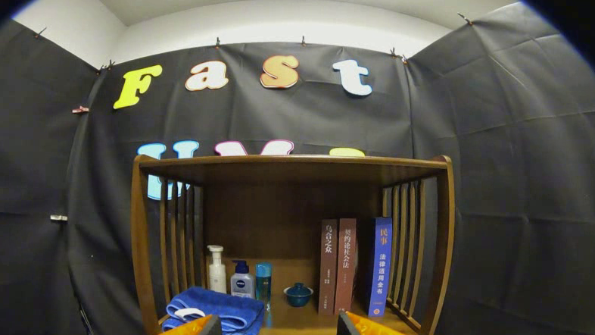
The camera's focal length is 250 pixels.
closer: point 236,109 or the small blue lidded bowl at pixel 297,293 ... the small blue lidded bowl at pixel 297,293
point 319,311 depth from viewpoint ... 0.490 meters
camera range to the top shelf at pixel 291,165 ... 0.425 meters
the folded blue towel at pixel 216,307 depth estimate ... 0.397 meters
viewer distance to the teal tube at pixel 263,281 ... 0.530 meters
